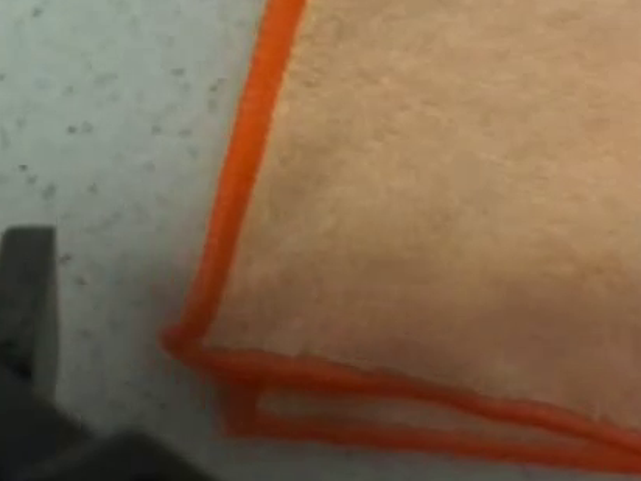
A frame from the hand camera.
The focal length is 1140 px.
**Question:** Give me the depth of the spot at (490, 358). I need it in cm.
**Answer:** 23

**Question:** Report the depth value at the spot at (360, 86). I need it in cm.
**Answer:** 21

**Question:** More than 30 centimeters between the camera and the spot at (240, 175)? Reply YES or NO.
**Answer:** NO

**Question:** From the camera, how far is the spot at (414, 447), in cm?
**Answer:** 23

